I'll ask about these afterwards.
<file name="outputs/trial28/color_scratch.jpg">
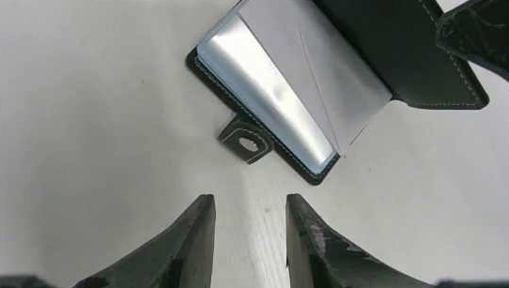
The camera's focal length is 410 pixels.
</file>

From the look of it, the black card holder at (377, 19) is 185 millimeters from the camera.
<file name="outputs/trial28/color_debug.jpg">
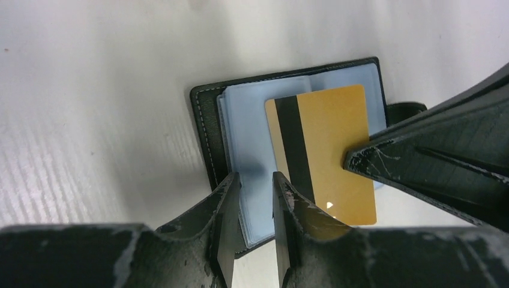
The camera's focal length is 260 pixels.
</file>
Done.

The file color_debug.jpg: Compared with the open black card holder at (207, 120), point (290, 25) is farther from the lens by 27 millimeters.
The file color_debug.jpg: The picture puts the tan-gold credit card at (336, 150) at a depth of 150 millimeters.
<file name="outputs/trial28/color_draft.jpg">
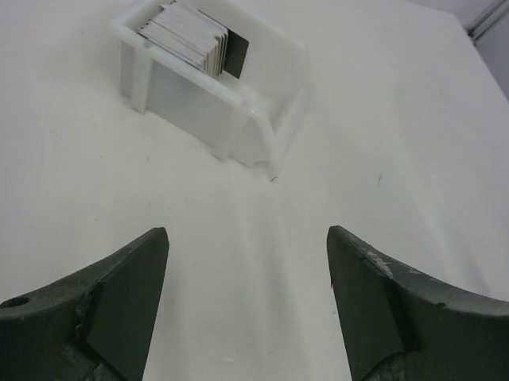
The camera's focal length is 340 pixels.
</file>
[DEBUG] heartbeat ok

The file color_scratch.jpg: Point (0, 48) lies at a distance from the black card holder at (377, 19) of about 167 millimeters.
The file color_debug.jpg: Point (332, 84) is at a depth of 183 millimeters.
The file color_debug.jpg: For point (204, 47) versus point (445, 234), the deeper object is point (204, 47).
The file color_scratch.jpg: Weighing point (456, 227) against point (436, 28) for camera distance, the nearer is point (436, 28).
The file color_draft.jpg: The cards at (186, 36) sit 280 millimeters from the camera.
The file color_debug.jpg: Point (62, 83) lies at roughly 114 millimeters from the camera.
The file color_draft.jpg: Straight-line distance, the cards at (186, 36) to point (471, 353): 287 millimeters.
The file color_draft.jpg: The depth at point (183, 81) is 278 millimeters.
